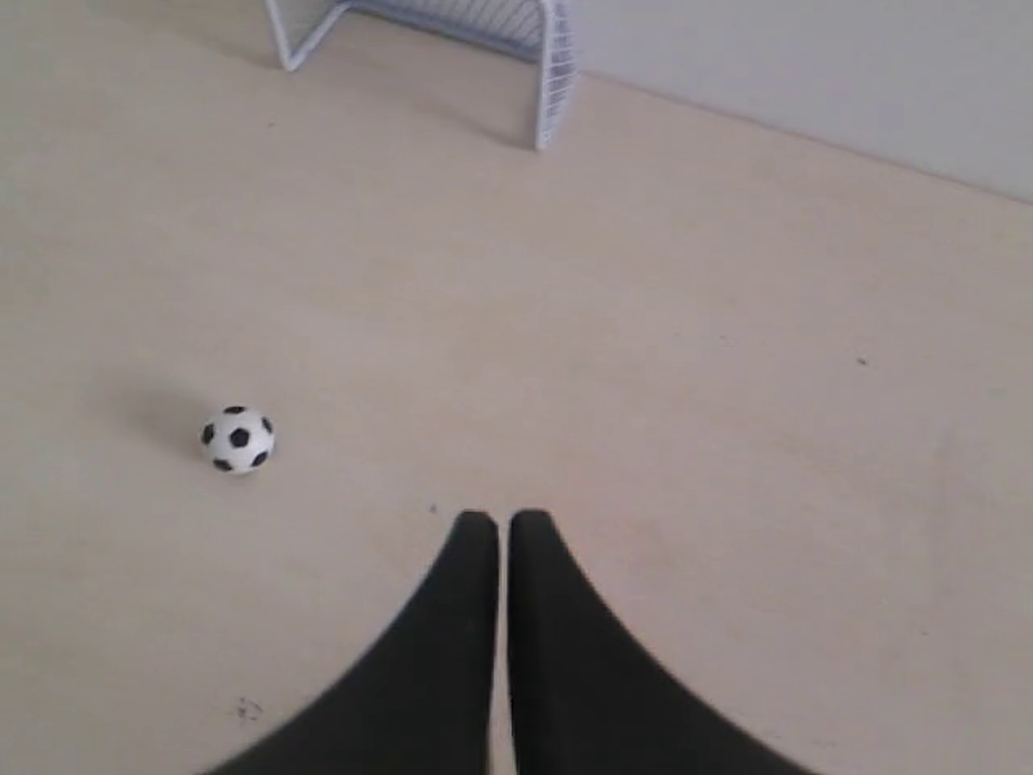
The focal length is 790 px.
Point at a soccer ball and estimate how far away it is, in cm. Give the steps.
Pixel: (238, 439)
Edge pixels: (220, 411), (258, 468)
Span in pixels = sqrt((258 - 220)^2 + (468 - 411)^2) = 69 px
Real span: about 3.4 cm
Depth = focal length * real span / span in pixels = 790 * 3.4 / 69 = 38.9 cm
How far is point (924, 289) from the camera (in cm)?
50.4
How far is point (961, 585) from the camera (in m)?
0.410
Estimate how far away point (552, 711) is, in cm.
6.8
